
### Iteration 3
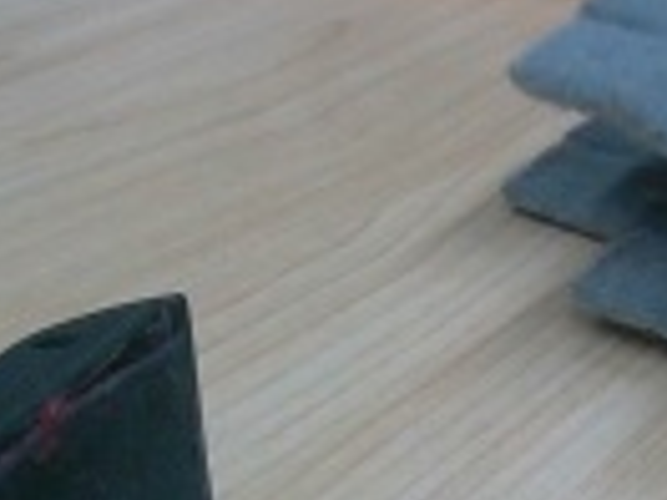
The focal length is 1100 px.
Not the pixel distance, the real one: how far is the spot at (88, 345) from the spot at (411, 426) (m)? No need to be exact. 0.11 meters
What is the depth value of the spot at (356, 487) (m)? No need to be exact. 0.18 meters

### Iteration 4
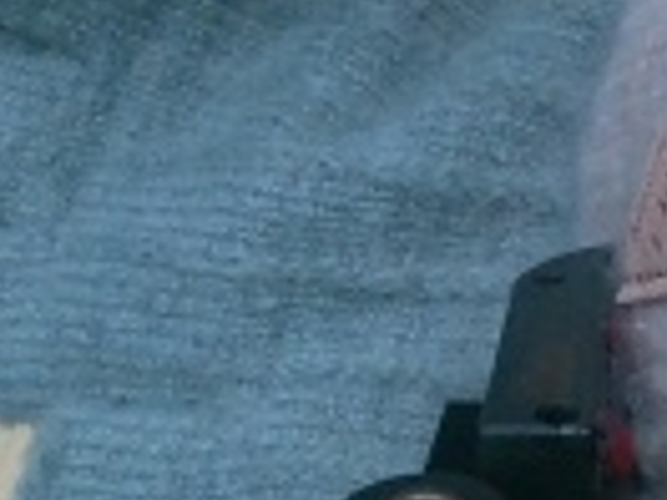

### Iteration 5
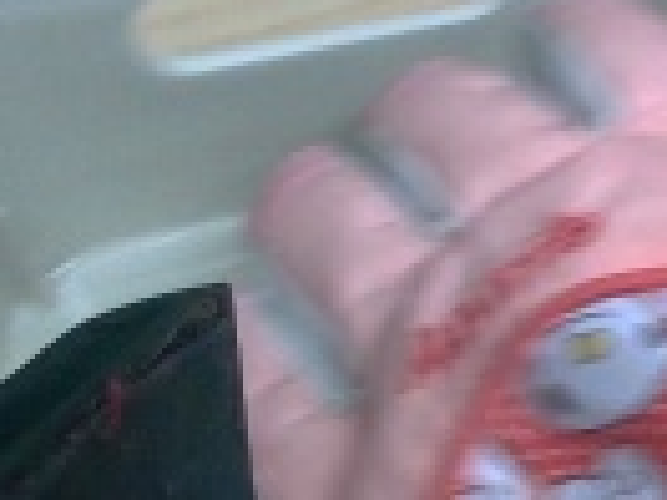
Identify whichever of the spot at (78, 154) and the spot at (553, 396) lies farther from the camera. The spot at (78, 154)
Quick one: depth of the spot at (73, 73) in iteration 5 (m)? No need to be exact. 0.24 meters
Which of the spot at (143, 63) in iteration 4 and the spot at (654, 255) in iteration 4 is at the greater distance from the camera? The spot at (143, 63) in iteration 4
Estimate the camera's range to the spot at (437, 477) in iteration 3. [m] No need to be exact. 0.18 meters
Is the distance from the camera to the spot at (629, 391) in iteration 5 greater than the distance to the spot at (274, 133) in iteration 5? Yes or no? No
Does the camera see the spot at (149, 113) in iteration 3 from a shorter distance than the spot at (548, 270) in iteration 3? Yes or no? No
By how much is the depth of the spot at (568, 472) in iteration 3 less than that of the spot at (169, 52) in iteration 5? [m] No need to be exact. 0.07 meters
